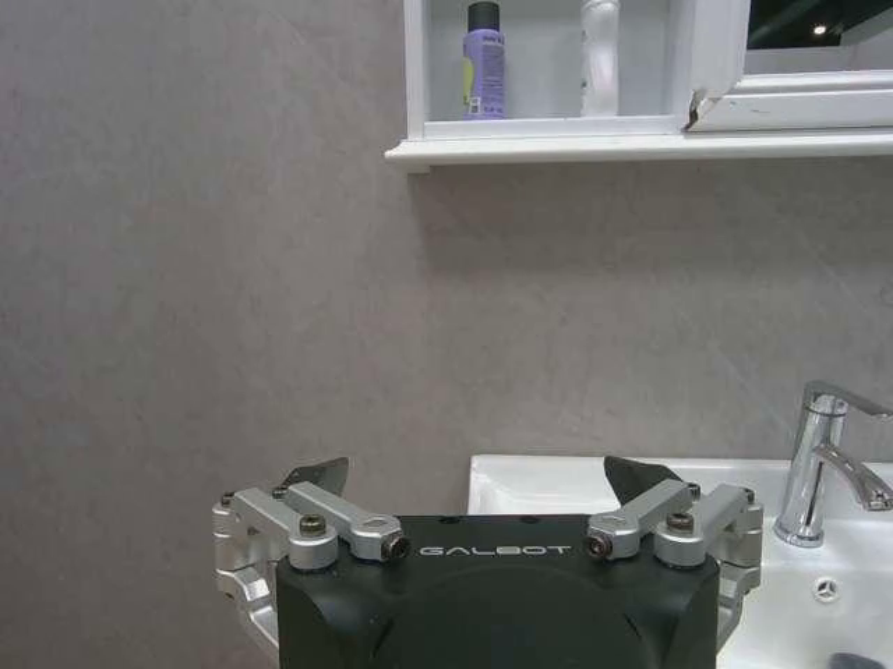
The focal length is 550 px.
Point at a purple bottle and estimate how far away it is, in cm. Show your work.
Pixel: (484, 42)
Opposite edges: (463, 60), (504, 60)
Size in pixels = 504 − 463 = 41 px
True size ≈ 4.2 cm
Distance from the camera = focal length × true size / size in pixels = 550 × 4.2 / 41 = 56.3 cm
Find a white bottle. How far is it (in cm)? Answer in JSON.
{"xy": [593, 31], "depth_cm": 55.8}
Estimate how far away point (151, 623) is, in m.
0.86
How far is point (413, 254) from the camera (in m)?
0.69
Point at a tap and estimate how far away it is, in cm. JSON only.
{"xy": [826, 403], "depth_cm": 59.2}
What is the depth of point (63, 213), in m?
0.72
